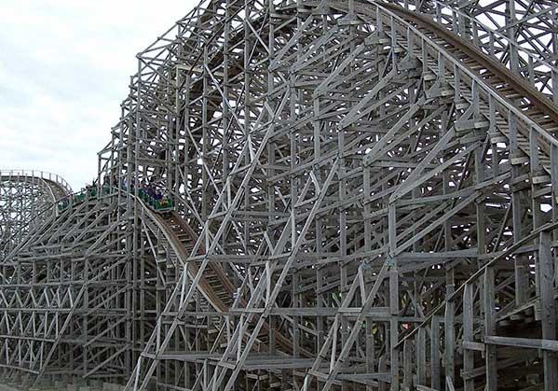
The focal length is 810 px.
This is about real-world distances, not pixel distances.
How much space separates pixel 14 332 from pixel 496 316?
60.9 ft

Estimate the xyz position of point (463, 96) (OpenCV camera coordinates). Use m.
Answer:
(2.88, -1.54, 12.60)

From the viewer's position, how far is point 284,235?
46.4 ft

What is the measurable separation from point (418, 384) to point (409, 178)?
309 centimetres

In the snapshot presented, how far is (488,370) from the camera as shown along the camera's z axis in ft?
29.6

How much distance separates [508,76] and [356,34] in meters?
4.12

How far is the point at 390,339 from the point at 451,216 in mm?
2096

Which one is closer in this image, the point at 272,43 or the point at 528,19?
the point at 528,19

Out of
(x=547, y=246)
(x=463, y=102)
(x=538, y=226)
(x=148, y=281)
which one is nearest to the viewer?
(x=547, y=246)

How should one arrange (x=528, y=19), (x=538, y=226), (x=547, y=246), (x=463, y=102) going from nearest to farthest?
1. (x=547, y=246)
2. (x=538, y=226)
3. (x=463, y=102)
4. (x=528, y=19)

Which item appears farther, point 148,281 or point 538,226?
point 148,281

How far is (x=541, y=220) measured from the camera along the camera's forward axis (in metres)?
10.4

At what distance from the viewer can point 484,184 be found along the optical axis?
1170 cm

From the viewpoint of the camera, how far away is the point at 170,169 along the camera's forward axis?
2404cm

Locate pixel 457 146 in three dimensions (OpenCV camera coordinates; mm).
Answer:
(3118, -861, 14077)

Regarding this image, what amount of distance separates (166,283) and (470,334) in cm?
1205

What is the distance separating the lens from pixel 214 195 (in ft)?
76.5

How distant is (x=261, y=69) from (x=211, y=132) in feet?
10.6

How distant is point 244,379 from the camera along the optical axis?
61.1 ft

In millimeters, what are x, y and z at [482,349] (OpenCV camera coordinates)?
(2343, 1774, 9312)

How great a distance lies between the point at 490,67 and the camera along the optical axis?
13.7 meters

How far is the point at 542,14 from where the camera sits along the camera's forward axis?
14975 millimetres

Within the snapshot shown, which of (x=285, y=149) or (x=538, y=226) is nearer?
(x=538, y=226)
